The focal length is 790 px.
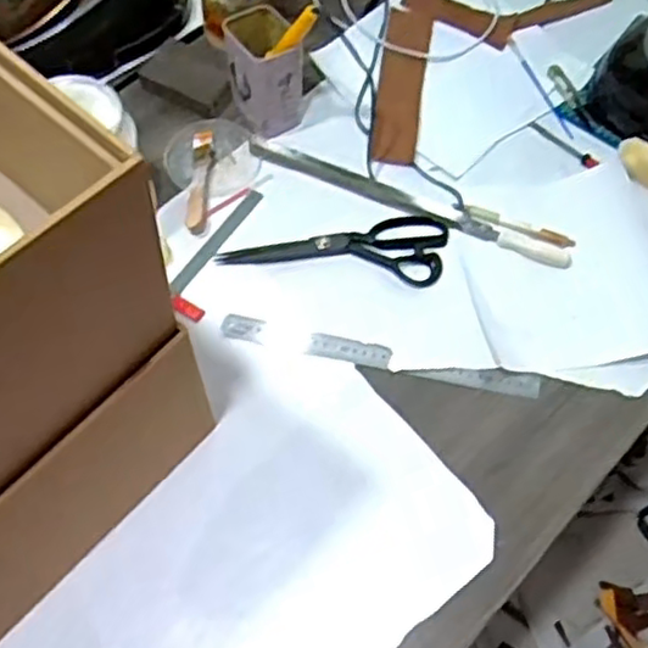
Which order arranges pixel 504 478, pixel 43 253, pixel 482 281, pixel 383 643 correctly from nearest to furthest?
1. pixel 43 253
2. pixel 383 643
3. pixel 504 478
4. pixel 482 281

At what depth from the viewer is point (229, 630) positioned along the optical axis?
657 mm

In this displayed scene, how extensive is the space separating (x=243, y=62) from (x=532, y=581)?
0.945 metres

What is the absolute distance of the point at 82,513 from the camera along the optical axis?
67.9 centimetres

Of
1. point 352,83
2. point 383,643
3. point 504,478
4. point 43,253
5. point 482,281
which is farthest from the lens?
point 352,83

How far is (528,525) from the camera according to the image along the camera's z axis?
2.283 feet

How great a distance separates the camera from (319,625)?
65.9 centimetres

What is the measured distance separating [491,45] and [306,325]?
0.424m

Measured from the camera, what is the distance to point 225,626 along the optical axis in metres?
0.658

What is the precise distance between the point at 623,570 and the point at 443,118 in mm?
869

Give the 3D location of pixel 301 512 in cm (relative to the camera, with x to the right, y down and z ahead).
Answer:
(-2.0, 16.9, 70.1)

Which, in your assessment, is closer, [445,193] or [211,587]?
[211,587]

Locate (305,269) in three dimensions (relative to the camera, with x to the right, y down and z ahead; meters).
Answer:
(-0.019, -0.054, 0.808)

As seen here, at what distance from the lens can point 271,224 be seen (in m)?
0.836

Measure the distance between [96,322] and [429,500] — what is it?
0.333m

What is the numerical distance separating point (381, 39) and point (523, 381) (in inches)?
17.37

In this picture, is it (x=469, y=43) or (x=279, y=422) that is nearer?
(x=279, y=422)

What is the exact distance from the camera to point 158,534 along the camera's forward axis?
27.02 inches

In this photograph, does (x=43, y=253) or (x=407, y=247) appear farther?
(x=407, y=247)

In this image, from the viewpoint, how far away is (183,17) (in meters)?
0.972

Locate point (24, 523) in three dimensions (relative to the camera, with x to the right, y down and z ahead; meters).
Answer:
(-0.247, 0.165, 0.655)

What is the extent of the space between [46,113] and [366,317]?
0.405 meters

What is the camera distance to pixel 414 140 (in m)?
0.872
